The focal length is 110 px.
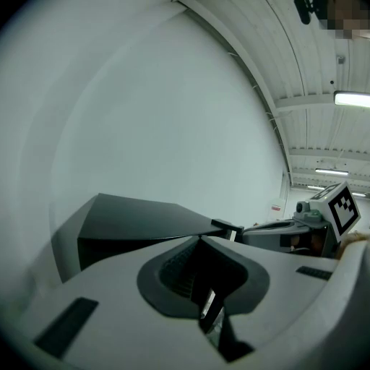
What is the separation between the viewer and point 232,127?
2.726ft

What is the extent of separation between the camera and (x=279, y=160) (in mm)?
2098

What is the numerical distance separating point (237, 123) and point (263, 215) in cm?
170.6

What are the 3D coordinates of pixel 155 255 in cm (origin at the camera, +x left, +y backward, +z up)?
(2.0, -6.6, -4.7)

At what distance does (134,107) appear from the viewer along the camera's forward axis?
41.5 centimetres

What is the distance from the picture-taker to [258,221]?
155.9 cm

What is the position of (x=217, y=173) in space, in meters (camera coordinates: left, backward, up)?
(-0.237, -0.780, 0.089)

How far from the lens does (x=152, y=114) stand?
0.467 metres

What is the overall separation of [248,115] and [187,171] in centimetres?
107.2

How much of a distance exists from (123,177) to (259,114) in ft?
6.059

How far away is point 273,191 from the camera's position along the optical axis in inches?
76.12

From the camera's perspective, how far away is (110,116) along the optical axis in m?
0.367

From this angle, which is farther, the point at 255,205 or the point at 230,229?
the point at 255,205

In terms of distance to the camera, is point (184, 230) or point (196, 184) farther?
point (196, 184)

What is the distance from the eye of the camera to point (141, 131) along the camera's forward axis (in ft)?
1.489

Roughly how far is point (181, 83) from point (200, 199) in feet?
2.453

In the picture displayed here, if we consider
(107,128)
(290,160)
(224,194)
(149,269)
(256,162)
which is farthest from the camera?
(290,160)
